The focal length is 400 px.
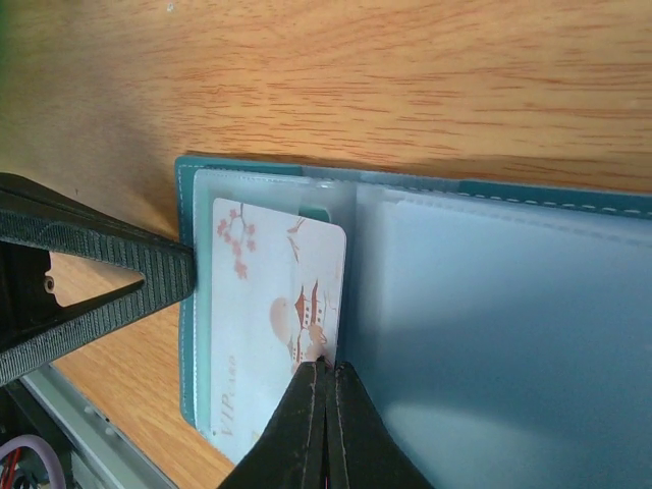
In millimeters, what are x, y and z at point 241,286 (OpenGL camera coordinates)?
(-24, -13, -120)

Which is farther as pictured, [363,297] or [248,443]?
[248,443]

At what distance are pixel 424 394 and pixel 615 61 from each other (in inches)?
2.87

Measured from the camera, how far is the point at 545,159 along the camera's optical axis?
0.073 m

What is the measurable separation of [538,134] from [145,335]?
0.172 metres

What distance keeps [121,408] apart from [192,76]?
17.4 cm

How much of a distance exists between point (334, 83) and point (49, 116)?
0.598 ft

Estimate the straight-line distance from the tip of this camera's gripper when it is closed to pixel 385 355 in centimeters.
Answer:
1.6

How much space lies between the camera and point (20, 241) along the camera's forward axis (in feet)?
0.365

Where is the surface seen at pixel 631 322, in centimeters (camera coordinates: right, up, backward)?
(4.9, -1.3, -6.4)

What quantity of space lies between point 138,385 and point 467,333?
6.76 inches

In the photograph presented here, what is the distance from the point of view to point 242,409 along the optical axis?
12.7 centimetres

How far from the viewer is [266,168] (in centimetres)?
11.5

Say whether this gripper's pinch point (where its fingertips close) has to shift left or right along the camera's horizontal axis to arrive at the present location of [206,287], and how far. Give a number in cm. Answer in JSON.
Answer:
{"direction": "left", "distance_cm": 4.0}

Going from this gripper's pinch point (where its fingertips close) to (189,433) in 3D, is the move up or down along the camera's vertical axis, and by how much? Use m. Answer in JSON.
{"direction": "down", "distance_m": 0.048}

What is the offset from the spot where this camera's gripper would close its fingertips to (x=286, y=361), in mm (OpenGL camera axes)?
(-11, 1, -15)

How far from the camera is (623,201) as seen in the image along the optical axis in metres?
0.066

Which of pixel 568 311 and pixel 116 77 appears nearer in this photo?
pixel 568 311

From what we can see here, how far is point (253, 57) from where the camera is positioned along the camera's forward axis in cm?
11.3

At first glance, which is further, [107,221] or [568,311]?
[107,221]

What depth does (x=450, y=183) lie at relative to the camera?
0.084m

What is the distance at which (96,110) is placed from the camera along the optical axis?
0.571ft

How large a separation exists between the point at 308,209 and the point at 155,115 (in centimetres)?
8.3

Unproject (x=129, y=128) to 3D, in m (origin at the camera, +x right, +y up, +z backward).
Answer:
(-0.077, 0.045, -0.160)

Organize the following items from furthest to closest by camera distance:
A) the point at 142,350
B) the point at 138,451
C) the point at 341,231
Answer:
the point at 138,451, the point at 142,350, the point at 341,231

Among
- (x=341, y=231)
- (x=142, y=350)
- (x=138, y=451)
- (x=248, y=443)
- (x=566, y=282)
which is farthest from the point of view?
(x=138, y=451)

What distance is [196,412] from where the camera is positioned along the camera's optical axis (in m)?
0.148
